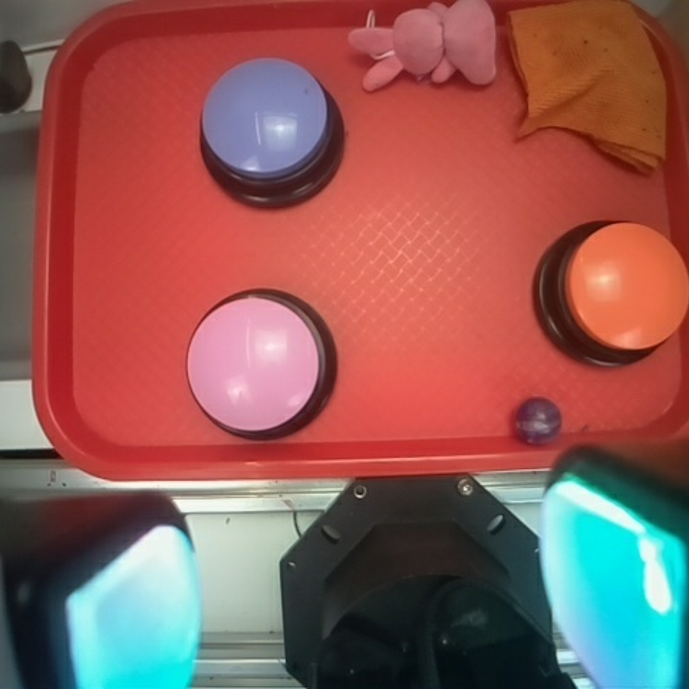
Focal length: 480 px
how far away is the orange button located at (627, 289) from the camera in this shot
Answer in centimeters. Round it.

25

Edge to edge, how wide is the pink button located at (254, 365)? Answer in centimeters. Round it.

6

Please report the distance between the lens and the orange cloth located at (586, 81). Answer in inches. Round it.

10

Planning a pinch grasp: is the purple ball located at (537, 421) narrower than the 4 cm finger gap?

Yes.

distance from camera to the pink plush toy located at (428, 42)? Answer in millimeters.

268

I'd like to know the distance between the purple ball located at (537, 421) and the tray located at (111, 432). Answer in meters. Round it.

0.24

